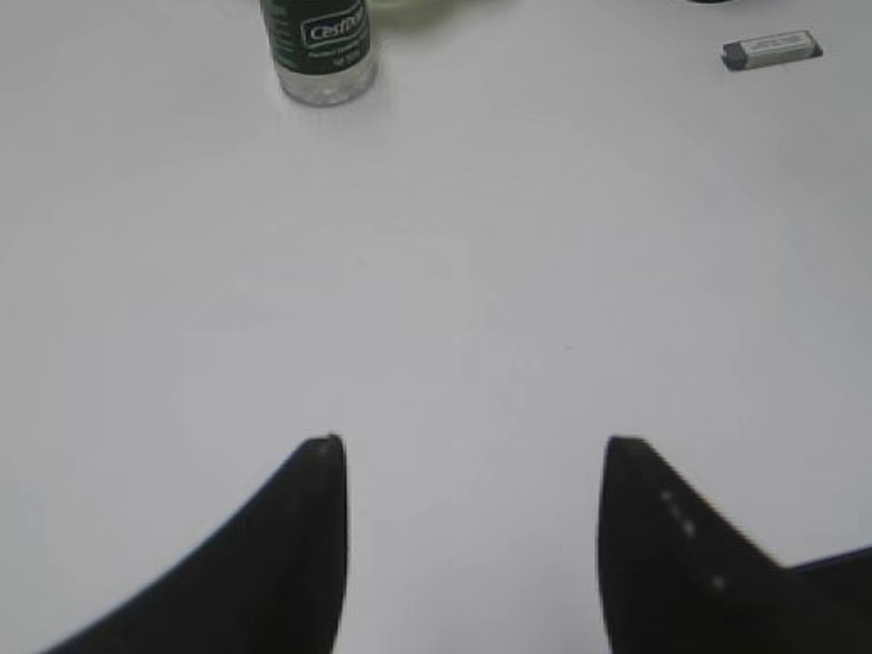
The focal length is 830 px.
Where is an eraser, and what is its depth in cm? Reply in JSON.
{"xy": [771, 51], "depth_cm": 50.8}
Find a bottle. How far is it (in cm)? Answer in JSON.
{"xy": [316, 19], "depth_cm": 44.3}
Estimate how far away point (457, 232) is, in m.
0.44
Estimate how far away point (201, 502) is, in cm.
35.0
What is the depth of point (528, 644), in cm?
31.8
